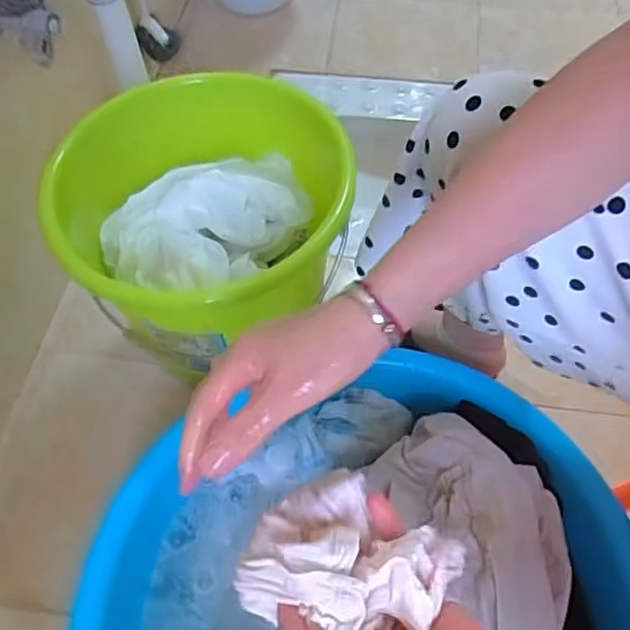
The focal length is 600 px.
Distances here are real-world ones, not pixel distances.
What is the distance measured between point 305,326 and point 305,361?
1.9cm

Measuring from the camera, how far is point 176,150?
2.564 ft

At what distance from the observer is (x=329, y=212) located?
83.2 cm

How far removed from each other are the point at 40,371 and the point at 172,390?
0.562 ft

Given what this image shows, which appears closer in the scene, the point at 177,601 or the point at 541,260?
the point at 541,260

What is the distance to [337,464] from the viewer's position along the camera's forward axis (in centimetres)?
66.3

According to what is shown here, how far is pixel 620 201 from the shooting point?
0.38 meters

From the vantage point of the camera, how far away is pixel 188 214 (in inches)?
25.19

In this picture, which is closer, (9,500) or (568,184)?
(568,184)

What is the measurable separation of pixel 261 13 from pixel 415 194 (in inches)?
34.75

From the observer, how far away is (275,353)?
0.33m

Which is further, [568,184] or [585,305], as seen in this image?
[585,305]

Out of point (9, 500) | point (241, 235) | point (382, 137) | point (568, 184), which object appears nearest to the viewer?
point (568, 184)

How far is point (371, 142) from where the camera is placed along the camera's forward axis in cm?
112.3

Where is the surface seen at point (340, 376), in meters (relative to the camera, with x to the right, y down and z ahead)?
(0.014, 0.032, 0.324)

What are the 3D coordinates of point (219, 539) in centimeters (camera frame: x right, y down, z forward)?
(-9.6, 22.6, 64.2)

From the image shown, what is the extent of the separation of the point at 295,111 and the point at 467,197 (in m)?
0.43

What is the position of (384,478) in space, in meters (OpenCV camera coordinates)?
(0.061, 0.140, 0.537)

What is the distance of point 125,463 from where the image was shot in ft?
2.65

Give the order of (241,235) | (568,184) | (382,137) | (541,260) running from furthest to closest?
(382,137), (241,235), (541,260), (568,184)

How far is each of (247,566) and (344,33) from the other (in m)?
1.16

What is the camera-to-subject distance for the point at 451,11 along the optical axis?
121.7cm

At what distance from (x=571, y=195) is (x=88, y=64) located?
2.618ft
